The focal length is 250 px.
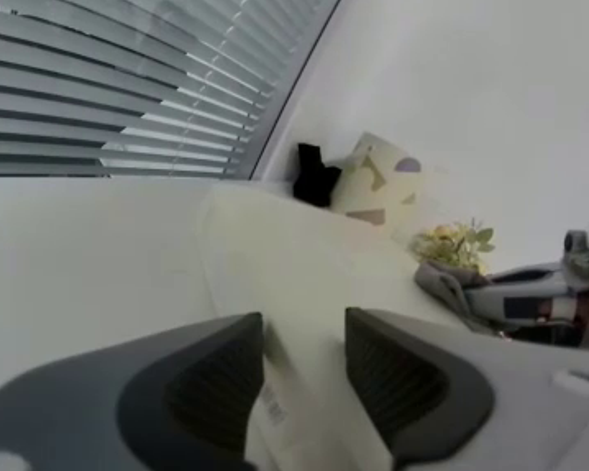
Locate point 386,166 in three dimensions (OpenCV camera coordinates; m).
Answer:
(0.174, -0.127, 0.436)

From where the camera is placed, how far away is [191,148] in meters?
0.349

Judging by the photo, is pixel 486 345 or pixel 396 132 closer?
pixel 486 345

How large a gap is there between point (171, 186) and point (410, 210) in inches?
17.71

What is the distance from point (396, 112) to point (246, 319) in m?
0.626

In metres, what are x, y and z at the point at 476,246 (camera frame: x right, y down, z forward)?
(0.358, 0.033, 0.429)

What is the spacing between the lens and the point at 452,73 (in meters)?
0.457

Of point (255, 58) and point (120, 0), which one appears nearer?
point (120, 0)

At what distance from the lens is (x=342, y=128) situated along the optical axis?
24.17 inches

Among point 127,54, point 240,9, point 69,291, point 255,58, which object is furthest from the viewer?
point 255,58

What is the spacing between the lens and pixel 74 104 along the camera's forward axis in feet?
0.602

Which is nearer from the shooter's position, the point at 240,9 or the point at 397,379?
the point at 397,379

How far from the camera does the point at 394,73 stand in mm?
522

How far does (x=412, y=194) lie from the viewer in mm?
460

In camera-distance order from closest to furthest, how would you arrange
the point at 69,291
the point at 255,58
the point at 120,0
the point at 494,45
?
1. the point at 69,291
2. the point at 120,0
3. the point at 255,58
4. the point at 494,45

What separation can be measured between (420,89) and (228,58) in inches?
18.67

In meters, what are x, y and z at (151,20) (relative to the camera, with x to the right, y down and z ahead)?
(-0.158, -0.228, 0.184)

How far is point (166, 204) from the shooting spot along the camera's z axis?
0.243m

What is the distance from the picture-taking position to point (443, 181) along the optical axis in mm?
532

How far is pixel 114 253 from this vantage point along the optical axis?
0.508 feet

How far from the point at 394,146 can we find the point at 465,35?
39.3 centimetres

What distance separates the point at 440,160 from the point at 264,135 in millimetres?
419

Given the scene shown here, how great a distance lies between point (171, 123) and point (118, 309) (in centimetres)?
26.7
